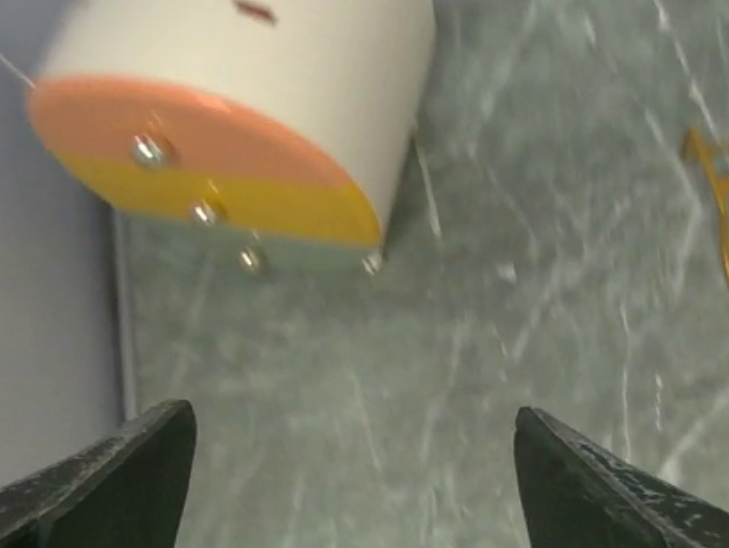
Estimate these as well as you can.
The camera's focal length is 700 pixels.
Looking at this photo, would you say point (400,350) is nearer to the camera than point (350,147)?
no

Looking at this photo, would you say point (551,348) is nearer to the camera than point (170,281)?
yes

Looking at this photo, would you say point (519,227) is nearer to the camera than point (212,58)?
no

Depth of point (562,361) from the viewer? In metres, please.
0.511 m

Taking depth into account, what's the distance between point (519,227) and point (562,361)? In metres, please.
0.113 m

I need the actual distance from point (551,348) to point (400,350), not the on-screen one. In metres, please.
0.115 m

